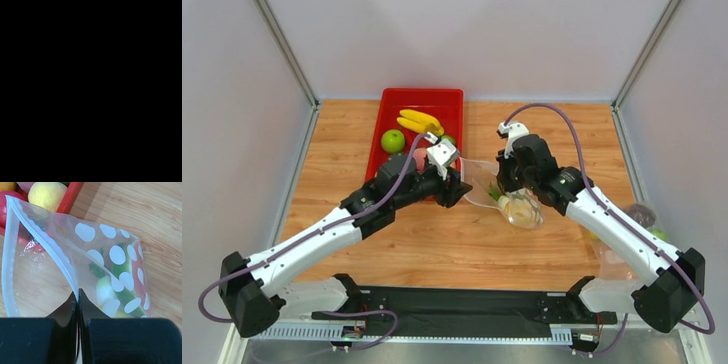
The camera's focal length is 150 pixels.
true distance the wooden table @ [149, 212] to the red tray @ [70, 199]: 18 centimetres
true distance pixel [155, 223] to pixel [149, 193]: 7 centimetres
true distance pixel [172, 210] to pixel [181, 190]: 5 centimetres
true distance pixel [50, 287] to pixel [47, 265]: 5 centimetres
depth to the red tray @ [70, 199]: 27 centimetres
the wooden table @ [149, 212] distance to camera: 34 centimetres
